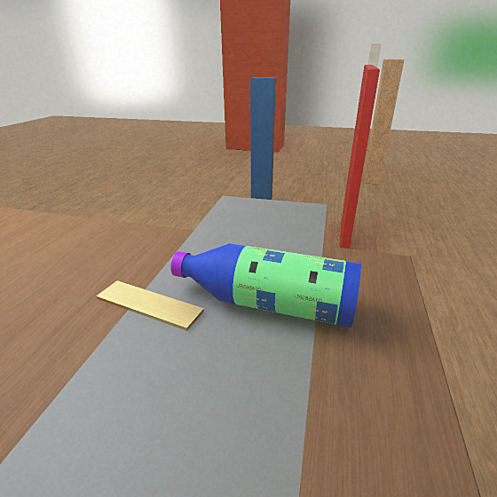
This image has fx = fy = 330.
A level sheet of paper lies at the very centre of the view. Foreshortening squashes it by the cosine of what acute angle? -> Approximately 60 degrees
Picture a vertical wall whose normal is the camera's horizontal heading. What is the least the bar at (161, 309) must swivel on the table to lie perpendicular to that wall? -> Approximately 65 degrees
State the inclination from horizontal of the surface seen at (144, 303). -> Approximately 0 degrees
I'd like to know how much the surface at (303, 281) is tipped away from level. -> Approximately 47 degrees
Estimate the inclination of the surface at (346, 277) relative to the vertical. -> Approximately 64 degrees
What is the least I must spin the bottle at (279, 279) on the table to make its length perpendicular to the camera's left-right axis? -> Approximately 72 degrees
